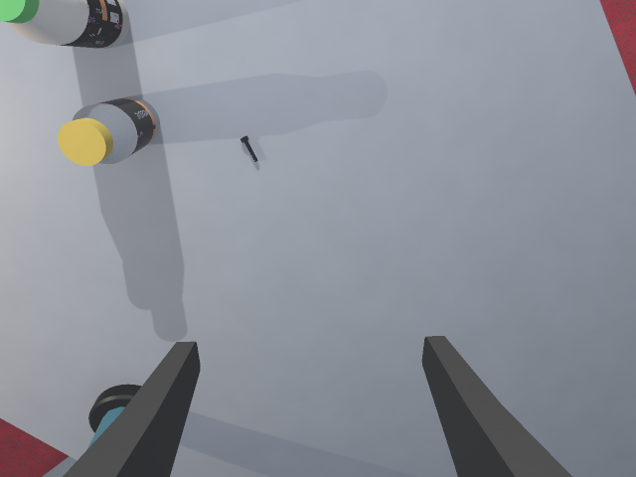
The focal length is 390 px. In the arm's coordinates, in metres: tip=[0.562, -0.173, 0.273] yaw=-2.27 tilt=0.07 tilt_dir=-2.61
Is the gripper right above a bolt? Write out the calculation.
Bolt: pixel (248, 147)
Going straight down, the gripper lands at: (289, 154)
Gap right in the picture ≈ -0.038 m
Gap up in the picture ≈ 0.008 m
Picture right, in the arm's axes = (cos(yaw), sin(yaw)) = (cos(-2.27), sin(-2.27)) = (-0.644, -0.765)
Picture up, in the arm's axes = (-sin(yaw), cos(yaw)) = (0.765, -0.644)
Move = gap right × picture right + gap up × picture up = -0.038 × (-0.644, -0.765) + 0.008 × (0.765, -0.644) = (0.031, 0.024) m
Goal = tip + move = (0.562, -0.173) + (0.031, 0.024) = (0.593, -0.149) m
Distance to move = √(0.031² + 0.024²) = 0.039 m
Lined up (within 0.02 m)? 0.039 ≥ 0.02, so no
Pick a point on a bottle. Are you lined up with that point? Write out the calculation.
Bottle: pixel (108, 131)
Going straight down, the gripper lands at: (289, 154)
Gap right in the picture ≈ -0.126 m
Gap up in the picture ≈ 0.039 m
Picture right, in the arm's axes = (cos(yaw), sin(yaw)) = (cos(-2.27), sin(-2.27)) = (-0.644, -0.765)
Picture up, in the arm's axes = (-sin(yaw), cos(yaw)) = (0.765, -0.644)
Move = gap right × picture right + gap up × picture up = -0.126 × (-0.644, -0.765) + 0.039 × (0.765, -0.644) = (0.111, 0.071) m
Goal = tip + move = (0.562, -0.173) + (0.111, 0.071) = (0.673, -0.102) m
Distance to move = √(0.111² + 0.071²) = 0.132 m
Lined up (within 0.02 m)? 0.132 ≥ 0.02, so no
